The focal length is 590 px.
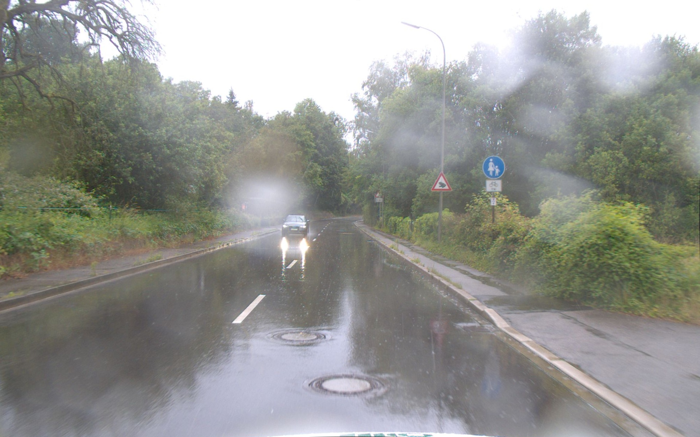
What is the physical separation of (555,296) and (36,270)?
10.9 metres

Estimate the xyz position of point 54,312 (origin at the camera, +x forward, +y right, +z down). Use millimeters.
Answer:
(14390, -7366, 2272)

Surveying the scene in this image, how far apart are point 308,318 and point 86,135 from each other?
46.3ft

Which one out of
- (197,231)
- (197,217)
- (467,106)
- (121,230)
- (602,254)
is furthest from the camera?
(467,106)

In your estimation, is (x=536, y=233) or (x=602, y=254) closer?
(x=602, y=254)

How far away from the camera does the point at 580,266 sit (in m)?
9.95

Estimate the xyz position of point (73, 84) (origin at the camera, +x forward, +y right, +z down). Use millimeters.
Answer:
(25149, -12047, -5333)

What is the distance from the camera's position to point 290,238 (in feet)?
142

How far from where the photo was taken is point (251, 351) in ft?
22.0

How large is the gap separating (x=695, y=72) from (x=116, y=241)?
111 ft

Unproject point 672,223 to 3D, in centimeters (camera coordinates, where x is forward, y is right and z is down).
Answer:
(2826, 1519, 38)

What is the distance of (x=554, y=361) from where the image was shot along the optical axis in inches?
252

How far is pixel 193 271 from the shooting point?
88.9ft

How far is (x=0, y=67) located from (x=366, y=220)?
63.6 meters

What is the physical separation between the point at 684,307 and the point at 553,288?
2524 millimetres

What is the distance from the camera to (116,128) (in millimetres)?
25040

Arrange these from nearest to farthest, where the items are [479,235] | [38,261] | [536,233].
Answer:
1. [536,233]
2. [38,261]
3. [479,235]

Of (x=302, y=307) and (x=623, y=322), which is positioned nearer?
(x=623, y=322)

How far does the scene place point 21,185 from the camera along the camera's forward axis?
1819 cm

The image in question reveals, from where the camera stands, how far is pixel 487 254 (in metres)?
17.2

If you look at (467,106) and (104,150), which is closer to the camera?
(104,150)

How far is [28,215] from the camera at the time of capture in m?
13.8

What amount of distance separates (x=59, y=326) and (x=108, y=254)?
11.5 ft
